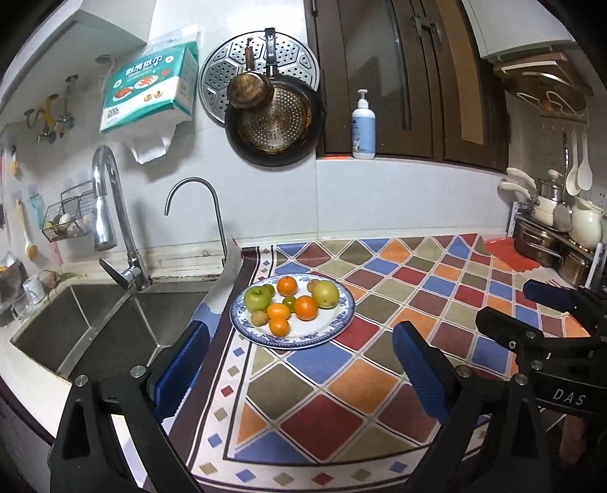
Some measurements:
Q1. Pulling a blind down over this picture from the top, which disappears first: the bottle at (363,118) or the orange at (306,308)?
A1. the bottle

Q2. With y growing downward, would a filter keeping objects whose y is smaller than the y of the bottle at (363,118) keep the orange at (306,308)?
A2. no

